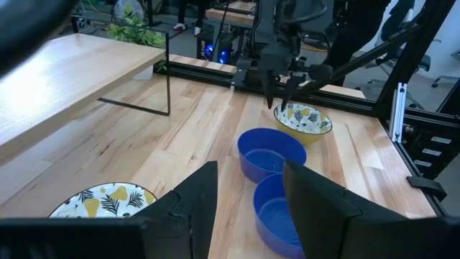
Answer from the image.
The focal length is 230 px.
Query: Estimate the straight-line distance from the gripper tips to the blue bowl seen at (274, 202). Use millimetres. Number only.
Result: 276
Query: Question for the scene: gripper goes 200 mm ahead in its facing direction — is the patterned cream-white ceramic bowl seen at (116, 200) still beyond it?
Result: no
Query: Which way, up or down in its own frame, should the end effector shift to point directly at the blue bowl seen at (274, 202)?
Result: down
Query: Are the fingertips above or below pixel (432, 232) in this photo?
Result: above
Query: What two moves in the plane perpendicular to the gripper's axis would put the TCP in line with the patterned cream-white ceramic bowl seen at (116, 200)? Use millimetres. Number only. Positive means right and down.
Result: -157, 126
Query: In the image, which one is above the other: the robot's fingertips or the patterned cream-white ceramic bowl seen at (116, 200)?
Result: the robot's fingertips
